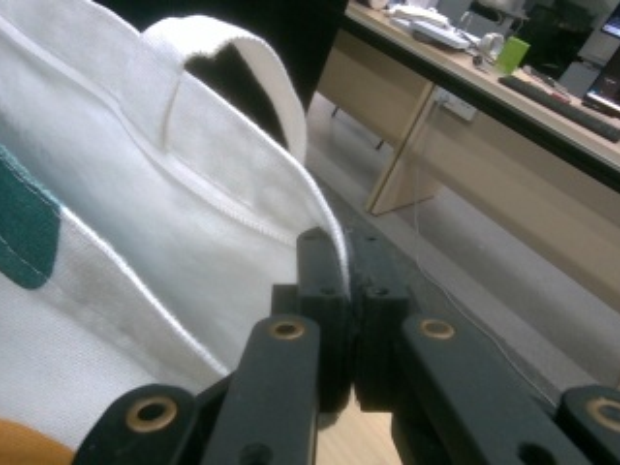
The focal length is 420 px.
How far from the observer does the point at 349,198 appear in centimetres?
207.6

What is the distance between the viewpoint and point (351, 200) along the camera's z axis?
2.070 m

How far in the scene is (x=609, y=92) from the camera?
1.630m

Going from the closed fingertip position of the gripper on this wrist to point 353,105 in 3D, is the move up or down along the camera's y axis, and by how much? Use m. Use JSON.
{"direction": "up", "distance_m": 0.594}

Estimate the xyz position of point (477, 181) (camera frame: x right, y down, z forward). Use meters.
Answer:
(0.647, -0.199, 1.649)

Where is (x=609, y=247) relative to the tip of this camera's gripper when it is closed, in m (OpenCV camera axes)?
(0.969, 0.041, 1.282)

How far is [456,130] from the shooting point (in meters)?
1.646

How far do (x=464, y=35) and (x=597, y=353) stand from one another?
1466 mm

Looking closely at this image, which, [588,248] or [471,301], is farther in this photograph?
[471,301]

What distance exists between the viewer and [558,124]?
40.56 inches

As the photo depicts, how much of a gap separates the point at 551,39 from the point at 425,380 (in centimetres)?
422.4

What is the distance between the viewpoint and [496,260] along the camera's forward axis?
2.078m

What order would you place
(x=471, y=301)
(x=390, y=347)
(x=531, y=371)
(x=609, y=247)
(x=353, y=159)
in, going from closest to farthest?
1. (x=390, y=347)
2. (x=609, y=247)
3. (x=531, y=371)
4. (x=471, y=301)
5. (x=353, y=159)

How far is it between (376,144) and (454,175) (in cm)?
103.1

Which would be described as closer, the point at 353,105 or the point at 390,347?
the point at 390,347

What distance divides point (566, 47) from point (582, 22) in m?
0.197

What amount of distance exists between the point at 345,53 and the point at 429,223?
0.911 meters

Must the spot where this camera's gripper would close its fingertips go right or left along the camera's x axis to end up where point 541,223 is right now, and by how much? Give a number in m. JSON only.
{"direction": "right", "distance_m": 0.822}

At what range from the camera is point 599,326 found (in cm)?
194.0

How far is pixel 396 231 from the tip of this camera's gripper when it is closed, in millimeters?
1914

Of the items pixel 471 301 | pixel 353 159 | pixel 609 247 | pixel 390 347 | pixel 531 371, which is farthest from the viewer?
pixel 353 159

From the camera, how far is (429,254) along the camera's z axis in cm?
192.7

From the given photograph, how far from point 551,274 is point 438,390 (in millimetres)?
2420

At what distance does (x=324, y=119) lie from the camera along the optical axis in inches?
107.28

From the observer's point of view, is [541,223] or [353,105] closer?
[541,223]

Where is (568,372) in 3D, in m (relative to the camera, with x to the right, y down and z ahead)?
(0.988, 0.538, 1.634)

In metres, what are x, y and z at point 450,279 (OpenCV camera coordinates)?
(0.604, 0.205, 1.835)
